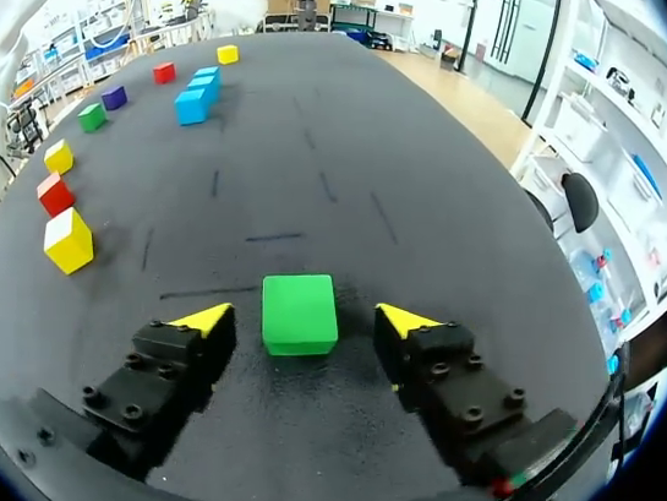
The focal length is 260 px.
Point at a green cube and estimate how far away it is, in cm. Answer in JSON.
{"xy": [299, 306], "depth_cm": 9.9}
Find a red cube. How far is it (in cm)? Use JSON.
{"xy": [163, 71], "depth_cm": 33.7}
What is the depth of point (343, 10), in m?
3.254
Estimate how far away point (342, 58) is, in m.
0.445
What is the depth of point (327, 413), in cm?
9.3
